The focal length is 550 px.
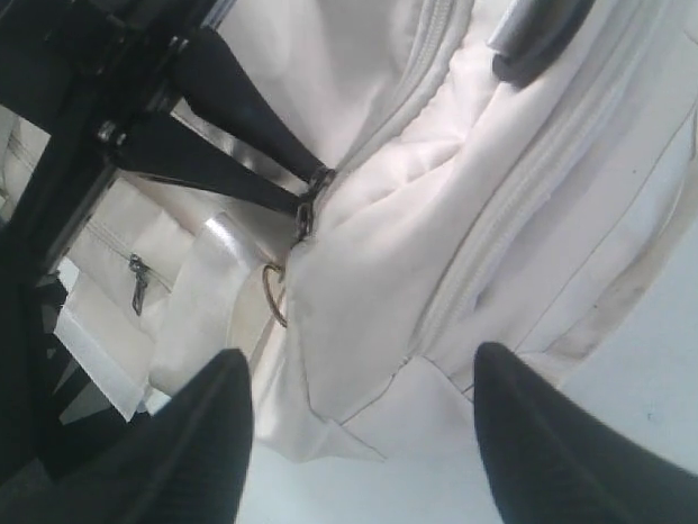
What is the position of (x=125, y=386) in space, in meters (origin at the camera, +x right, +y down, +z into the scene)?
(-0.147, 0.081, 0.370)

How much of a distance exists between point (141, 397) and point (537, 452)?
13.14 inches

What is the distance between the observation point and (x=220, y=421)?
9.2cm

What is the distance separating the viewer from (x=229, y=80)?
0.211m

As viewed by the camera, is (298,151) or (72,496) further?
(298,151)

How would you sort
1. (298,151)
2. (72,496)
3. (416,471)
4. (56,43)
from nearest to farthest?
(72,496), (56,43), (298,151), (416,471)

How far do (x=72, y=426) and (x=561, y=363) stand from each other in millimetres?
384

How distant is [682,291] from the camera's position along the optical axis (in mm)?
281

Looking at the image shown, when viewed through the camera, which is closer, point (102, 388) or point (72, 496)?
point (72, 496)

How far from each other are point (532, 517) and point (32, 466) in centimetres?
46.7

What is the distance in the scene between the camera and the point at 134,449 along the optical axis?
0.081 meters

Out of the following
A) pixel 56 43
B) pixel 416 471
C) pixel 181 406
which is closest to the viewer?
pixel 181 406

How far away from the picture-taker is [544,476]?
7.4cm

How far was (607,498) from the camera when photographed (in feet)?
0.214

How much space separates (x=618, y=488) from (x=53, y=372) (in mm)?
466

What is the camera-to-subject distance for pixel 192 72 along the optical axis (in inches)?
8.02

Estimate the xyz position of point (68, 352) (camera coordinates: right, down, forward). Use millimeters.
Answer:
(-225, 72, 451)

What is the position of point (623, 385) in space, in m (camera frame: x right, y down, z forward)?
(0.139, 0.062, 0.286)

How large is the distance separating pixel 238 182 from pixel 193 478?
155 mm

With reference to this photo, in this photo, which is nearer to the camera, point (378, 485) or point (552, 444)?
point (552, 444)

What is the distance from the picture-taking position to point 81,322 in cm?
37.5

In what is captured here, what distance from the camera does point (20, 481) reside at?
16.90 inches

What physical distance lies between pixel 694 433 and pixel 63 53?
12.50 inches
